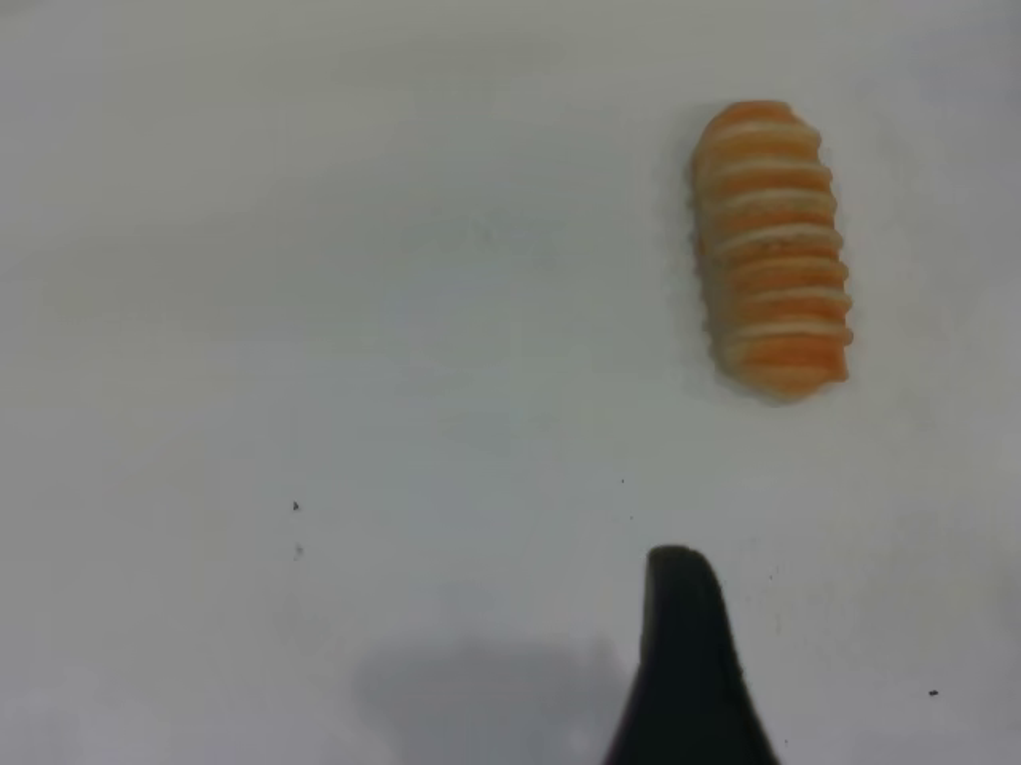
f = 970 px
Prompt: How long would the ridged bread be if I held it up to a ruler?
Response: Probably 6.0 inches.

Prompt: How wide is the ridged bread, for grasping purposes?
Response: It's about 2.6 inches across.

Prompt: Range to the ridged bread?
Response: Approximately 17.8 inches.

